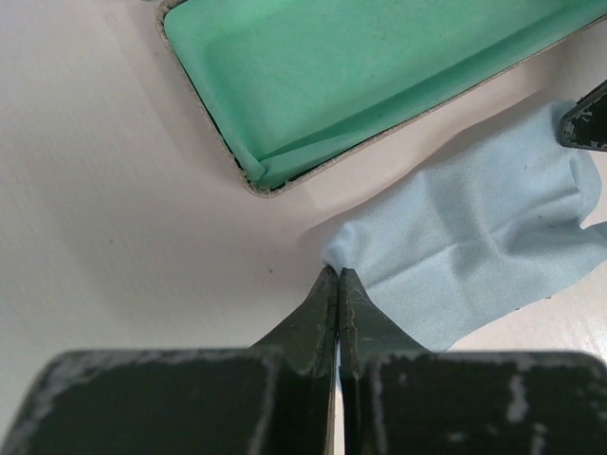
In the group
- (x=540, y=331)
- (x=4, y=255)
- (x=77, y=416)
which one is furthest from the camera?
(x=540, y=331)

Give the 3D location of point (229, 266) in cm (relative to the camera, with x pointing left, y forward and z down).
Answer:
(2.6, 14.9, 1.4)

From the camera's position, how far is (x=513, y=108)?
0.159 metres

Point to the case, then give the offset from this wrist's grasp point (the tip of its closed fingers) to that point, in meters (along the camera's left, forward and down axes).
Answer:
(366, 66), offset (-0.010, -0.001, -0.077)

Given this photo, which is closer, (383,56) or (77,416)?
(77,416)

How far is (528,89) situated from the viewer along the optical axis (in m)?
0.159

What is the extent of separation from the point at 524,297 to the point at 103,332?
157 mm

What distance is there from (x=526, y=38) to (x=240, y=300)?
149mm

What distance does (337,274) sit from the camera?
0.490ft

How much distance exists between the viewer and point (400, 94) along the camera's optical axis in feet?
0.491

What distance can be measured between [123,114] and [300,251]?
0.075m

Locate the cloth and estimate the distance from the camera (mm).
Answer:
(470, 242), 155 mm

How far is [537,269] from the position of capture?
153 mm

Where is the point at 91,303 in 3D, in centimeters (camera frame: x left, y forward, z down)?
(7.1, 14.4, 2.6)

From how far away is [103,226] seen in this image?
0.143 metres

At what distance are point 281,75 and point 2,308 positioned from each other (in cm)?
11.9

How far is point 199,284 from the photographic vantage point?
0.148 meters

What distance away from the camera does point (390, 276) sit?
0.507 ft

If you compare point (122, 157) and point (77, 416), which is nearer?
point (77, 416)
